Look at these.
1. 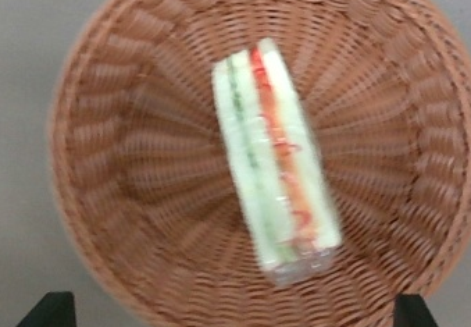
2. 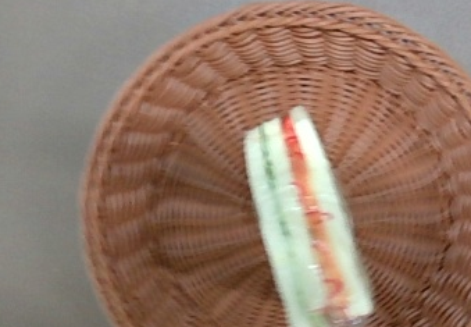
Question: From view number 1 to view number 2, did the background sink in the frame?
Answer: Yes

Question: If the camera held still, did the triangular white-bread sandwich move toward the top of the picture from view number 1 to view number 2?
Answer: No

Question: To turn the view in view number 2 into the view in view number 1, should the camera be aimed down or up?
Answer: Down

